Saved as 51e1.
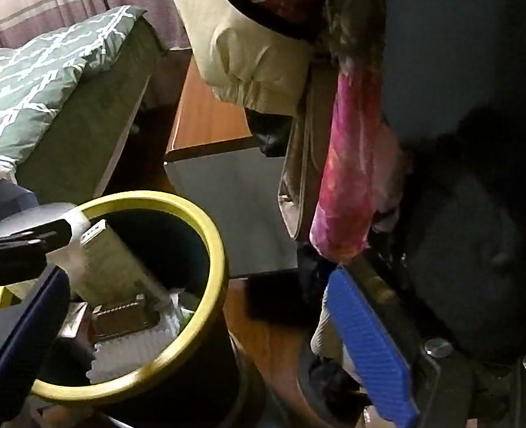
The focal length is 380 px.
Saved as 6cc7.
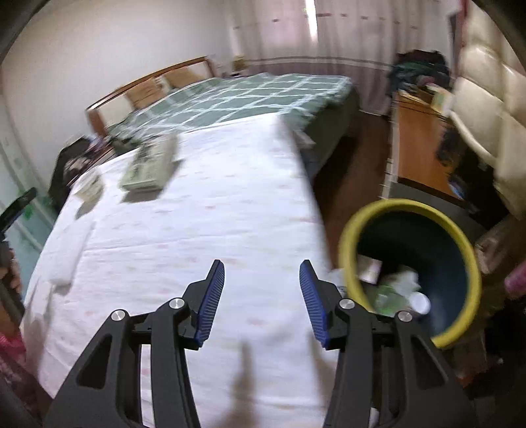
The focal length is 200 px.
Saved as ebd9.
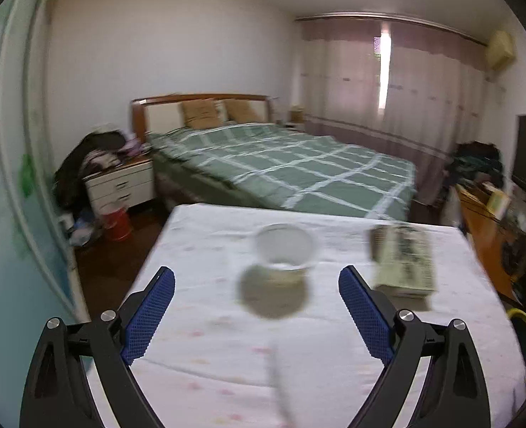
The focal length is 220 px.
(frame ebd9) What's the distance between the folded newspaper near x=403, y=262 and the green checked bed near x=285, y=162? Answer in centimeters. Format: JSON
{"answer_cm": 124.4}
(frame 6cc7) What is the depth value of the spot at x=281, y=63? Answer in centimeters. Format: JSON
{"answer_cm": 244.3}
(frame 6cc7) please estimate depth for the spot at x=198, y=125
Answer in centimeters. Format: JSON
{"answer_cm": 106.8}
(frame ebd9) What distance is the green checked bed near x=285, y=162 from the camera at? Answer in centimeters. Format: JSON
{"answer_cm": 143.6}
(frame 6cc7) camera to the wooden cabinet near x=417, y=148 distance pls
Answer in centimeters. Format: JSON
{"answer_cm": 60.2}
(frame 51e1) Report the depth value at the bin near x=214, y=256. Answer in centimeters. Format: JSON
{"answer_cm": 30.7}
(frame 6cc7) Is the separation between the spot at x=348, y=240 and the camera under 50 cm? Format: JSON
{"answer": true}
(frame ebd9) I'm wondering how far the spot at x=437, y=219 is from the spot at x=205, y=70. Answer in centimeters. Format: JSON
{"answer_cm": 331.1}
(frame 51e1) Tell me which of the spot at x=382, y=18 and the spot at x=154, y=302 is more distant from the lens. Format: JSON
{"answer": "spot at x=154, y=302"}
